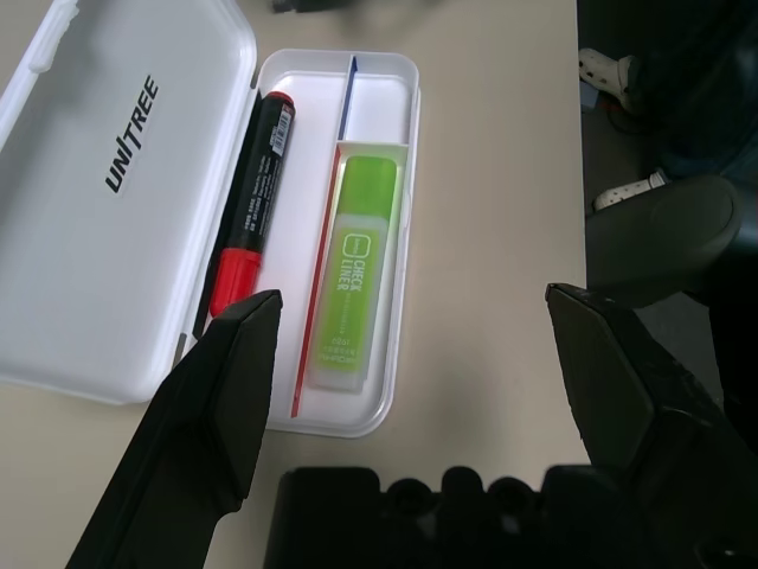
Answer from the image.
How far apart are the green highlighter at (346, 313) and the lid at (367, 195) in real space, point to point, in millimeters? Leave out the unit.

60

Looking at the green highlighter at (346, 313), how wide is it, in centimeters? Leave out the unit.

2.4

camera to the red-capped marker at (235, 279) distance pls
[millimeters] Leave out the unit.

203

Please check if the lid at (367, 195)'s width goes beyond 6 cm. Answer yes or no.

No

